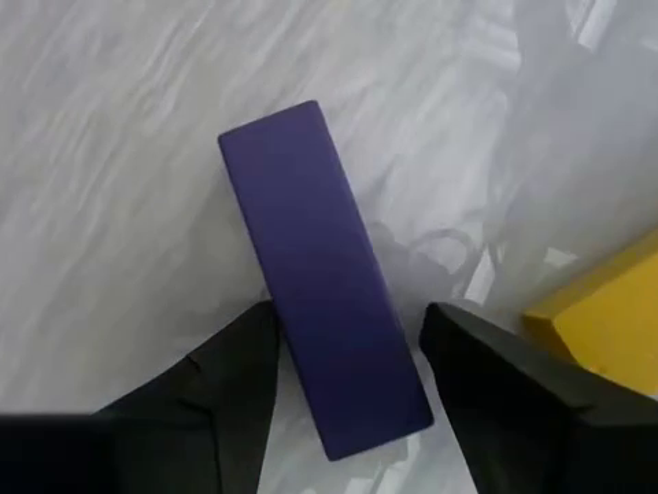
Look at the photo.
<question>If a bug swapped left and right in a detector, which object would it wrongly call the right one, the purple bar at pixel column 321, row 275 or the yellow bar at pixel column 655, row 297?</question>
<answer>the purple bar</answer>
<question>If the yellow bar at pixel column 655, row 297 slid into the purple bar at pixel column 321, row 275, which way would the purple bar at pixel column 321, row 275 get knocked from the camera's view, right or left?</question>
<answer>left</answer>
